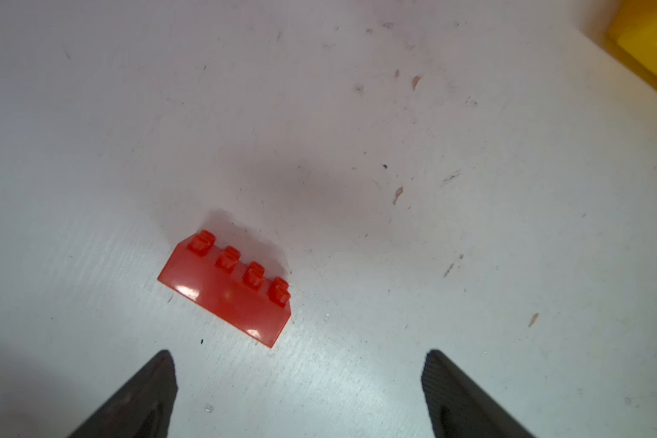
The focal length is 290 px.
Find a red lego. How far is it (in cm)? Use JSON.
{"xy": [204, 271], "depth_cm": 13.4}
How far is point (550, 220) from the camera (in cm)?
18.5
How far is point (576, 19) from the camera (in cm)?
17.7
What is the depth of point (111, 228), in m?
0.159
